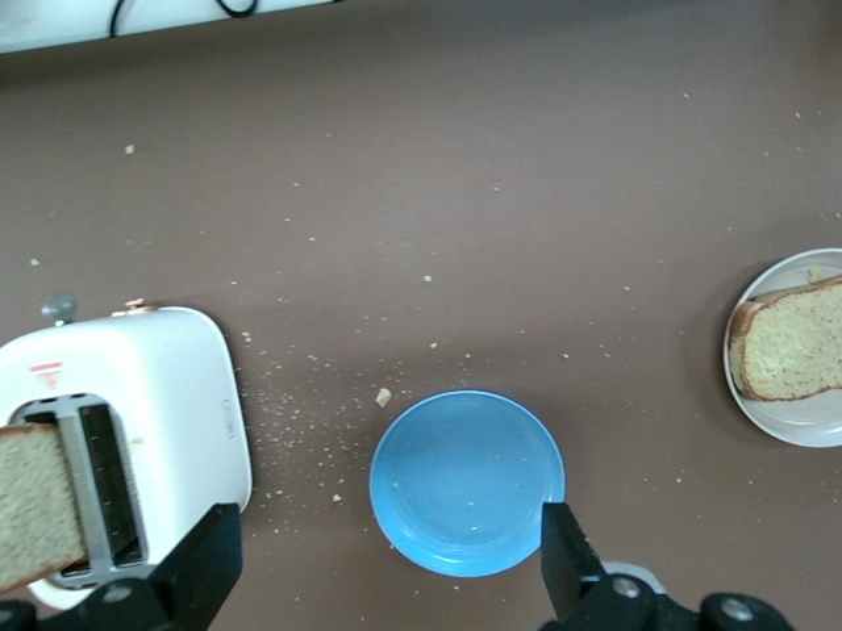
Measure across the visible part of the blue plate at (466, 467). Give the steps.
True span ≈ 19.7 cm
Opposite edges: (421, 565), (508, 400)
Span in pixels = √((508 − 421)² + (565 − 400)²) = 187 px
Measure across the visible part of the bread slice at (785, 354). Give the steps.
True span ≈ 10.8 cm
Opposite edges: (785, 291), (785, 400)
Span in pixels = 400 − 291 = 109 px
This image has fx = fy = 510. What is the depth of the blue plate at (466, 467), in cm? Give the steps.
Distance from the camera = focal length × true span / span in pixels = 510 × 19.7 / 187 = 53.7 cm
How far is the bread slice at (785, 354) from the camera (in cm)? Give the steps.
Distance from the camera = focal length × true span / span in pixels = 510 × 10.8 / 109 = 50.5 cm
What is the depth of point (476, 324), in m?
0.526
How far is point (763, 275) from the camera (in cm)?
49.3
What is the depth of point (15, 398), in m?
0.374
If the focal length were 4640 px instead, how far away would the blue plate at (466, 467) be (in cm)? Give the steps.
Distance from the camera = focal length × true span / span in pixels = 4640 × 19.7 / 187 = 488.8 cm
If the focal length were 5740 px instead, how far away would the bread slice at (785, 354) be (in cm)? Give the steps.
Distance from the camera = focal length × true span / span in pixels = 5740 × 10.8 / 109 = 568.7 cm
